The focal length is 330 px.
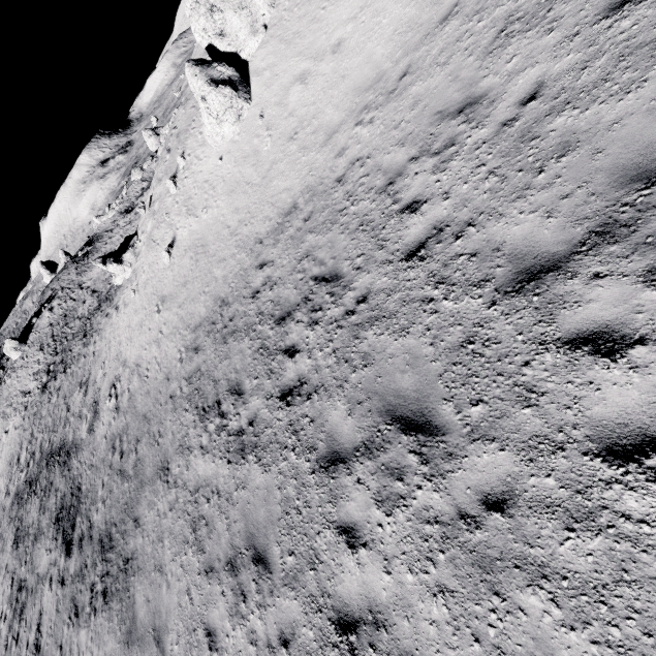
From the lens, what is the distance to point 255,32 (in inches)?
536

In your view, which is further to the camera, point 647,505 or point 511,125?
point 511,125

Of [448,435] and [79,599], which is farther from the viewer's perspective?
[79,599]

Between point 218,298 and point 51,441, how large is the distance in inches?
895

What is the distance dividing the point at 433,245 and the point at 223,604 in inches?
312

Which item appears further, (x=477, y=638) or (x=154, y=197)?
(x=154, y=197)

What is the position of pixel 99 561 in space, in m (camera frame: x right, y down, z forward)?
(-7.98, 8.17, 11.54)

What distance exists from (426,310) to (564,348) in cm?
208

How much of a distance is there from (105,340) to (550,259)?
29.0 m

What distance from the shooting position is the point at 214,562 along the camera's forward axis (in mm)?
7164

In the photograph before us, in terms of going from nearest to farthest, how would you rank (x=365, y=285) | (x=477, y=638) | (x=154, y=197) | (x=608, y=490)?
1. (x=608, y=490)
2. (x=477, y=638)
3. (x=365, y=285)
4. (x=154, y=197)

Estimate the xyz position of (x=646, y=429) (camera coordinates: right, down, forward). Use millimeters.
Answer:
(2839, 904, 2951)

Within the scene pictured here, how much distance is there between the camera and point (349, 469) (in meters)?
5.39

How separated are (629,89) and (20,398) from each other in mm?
53426

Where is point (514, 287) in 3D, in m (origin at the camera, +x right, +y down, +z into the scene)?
(2.46, -0.53, 4.34)

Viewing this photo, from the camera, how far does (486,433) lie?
3.99 metres

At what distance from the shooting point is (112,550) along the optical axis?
36.7 feet

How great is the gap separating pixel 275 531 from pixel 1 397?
5513 centimetres

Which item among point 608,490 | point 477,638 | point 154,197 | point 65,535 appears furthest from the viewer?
point 154,197

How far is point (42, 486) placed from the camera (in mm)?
21520

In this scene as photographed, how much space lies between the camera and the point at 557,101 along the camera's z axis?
188 inches

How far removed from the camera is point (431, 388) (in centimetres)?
478

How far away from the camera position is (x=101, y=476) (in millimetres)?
14483
